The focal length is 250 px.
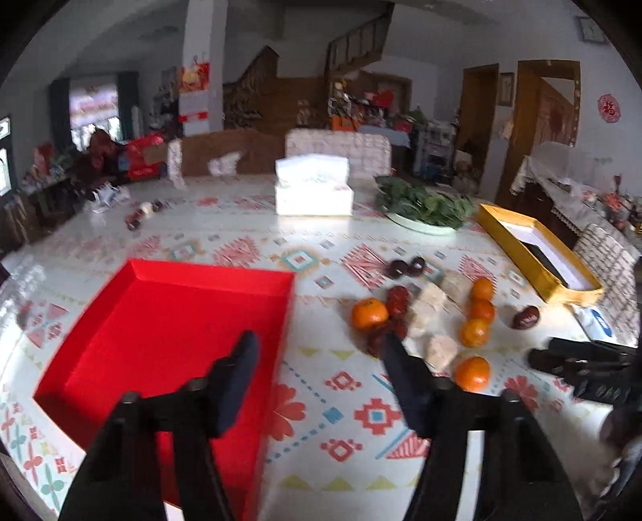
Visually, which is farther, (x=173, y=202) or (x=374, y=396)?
(x=173, y=202)

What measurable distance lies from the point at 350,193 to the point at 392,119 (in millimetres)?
2686

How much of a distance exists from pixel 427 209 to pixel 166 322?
453 mm

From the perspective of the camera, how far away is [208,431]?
0.059 m

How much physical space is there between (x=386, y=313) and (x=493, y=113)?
11.396ft

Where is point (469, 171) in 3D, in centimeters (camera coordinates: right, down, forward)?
(210.9, -139.5, 283.0)

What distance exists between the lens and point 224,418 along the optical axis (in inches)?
2.63

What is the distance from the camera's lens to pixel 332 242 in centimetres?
38.1

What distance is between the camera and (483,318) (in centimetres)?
23.2

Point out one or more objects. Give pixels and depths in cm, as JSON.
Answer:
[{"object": "shallow bright red cardboard tray", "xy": [160, 320], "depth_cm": 22.8}, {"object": "patterned plastic tablecloth", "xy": [345, 404], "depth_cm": 17.9}]

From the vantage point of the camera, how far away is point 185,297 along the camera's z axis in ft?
0.853

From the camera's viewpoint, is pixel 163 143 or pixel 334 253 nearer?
pixel 334 253

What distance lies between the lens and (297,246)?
0.366 meters

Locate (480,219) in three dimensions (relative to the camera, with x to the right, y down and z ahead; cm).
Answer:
(38.4, -12.2, 49.3)

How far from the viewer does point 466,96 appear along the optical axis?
8.374 ft

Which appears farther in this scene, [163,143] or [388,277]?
[163,143]

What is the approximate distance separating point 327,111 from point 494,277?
2.779 m

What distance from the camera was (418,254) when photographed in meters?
0.367
